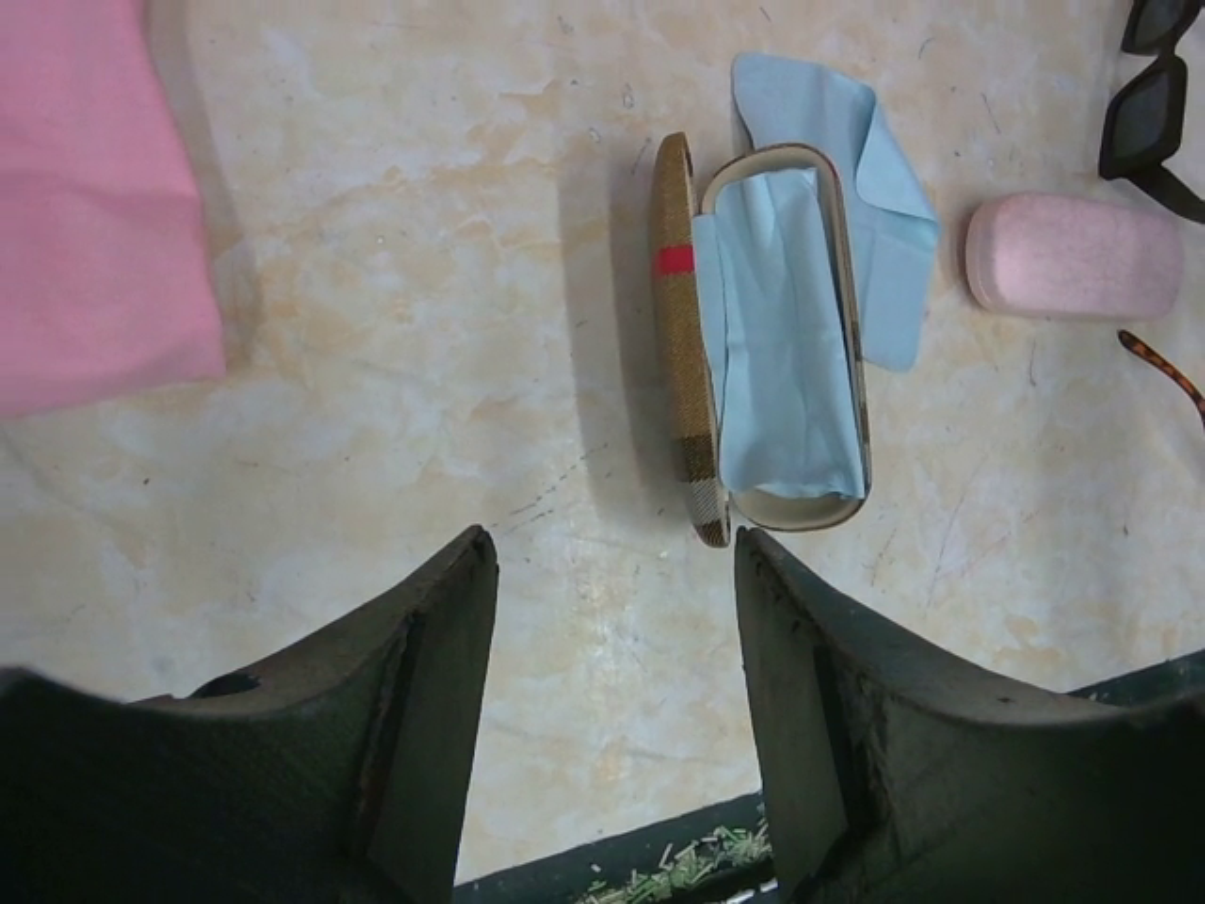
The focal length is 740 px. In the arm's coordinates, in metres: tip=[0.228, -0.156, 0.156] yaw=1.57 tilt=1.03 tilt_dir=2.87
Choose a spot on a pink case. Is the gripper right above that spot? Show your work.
Pink case: at (1047, 255)
Going straight down, the gripper lands at: (469, 537)
Gap right in the image ≈ 0.283 m
Gap up in the image ≈ 0.139 m
Image right, in the arm's axes = (cos(yaw), sin(yaw)) = (cos(1.57), sin(1.57)) = (0.001, 1.000)
Image up, in the arm's axes = (-sin(yaw), cos(yaw)) = (-1.000, 0.001)
Move = gap right * image right + gap up * image up = 0.283 * (0.001, 1.000) + 0.139 * (-1.000, 0.001) = (-0.139, 0.283) m
New position = tip + move = (0.228, -0.156) + (-0.139, 0.283) = (0.089, 0.127) m
Length of the move = sqrt((-0.139)^2 + 0.283^2) = 0.315 m
Lined up (within 0.02 m)? 0.315 >= 0.02, so no
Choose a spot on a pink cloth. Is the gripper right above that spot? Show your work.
Pink cloth: at (106, 296)
Going straight down, the gripper lands at: (469, 537)
Gap right in the image ≈ -0.115 m
Gap up in the image ≈ 0.072 m
Image right, in the arm's axes = (cos(yaw), sin(yaw)) = (cos(1.57), sin(1.57)) = (0.001, 1.000)
Image up, in the arm's axes = (-sin(yaw), cos(yaw)) = (-1.000, 0.001)
Move = gap right * image right + gap up * image up = -0.115 * (0.001, 1.000) + 0.072 * (-1.000, 0.001) = (-0.072, -0.115) m
New position = tip + move = (0.228, -0.156) + (-0.072, -0.115) = (0.156, -0.271) m
Length of the move = sqrt((-0.072)^2 + (-0.115)^2) = 0.136 m
Lined up (within 0.02 m)? 0.136 >= 0.02, so no
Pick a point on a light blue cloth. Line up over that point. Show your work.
Light blue cloth: at (787, 98)
Going straight down, the gripper lands at: (469, 537)
Gap right in the image ≈ 0.146 m
Gap up in the image ≈ 0.205 m
Image right, in the arm's axes = (cos(yaw), sin(yaw)) = (cos(1.57), sin(1.57)) = (0.001, 1.000)
Image up, in the arm's axes = (-sin(yaw), cos(yaw)) = (-1.000, 0.001)
Move = gap right * image right + gap up * image up = 0.146 * (0.001, 1.000) + 0.205 * (-1.000, 0.001) = (-0.205, 0.146) m
New position = tip + move = (0.228, -0.156) + (-0.205, 0.146) = (0.023, -0.010) m
Length of the move = sqrt((-0.205)^2 + 0.146^2) = 0.252 m
Already lined up (within 0.02 m)? 0.252 >= 0.02, so no
